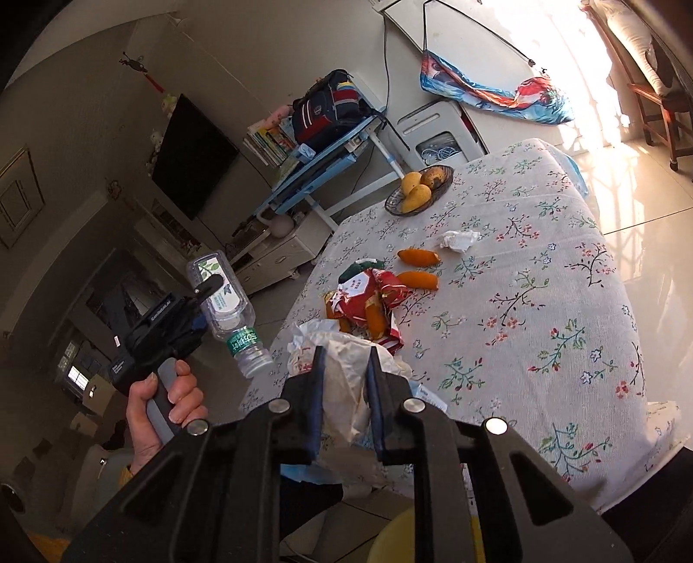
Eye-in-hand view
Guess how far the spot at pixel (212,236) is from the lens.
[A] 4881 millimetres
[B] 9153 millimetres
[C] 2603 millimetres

C

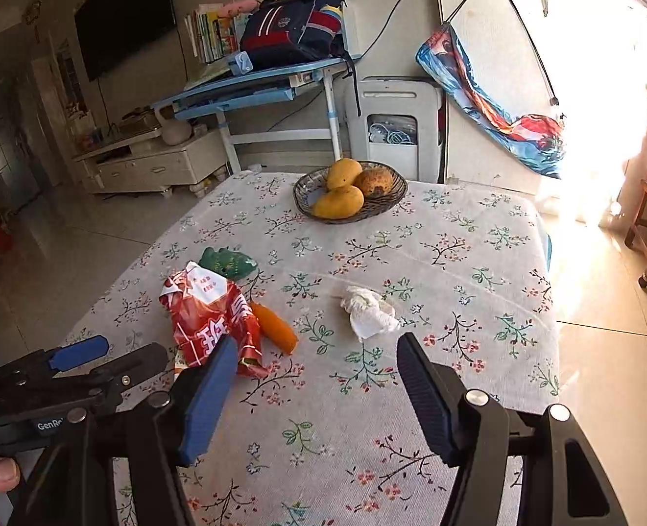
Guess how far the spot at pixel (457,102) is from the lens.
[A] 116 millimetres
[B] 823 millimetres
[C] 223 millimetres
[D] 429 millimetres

B

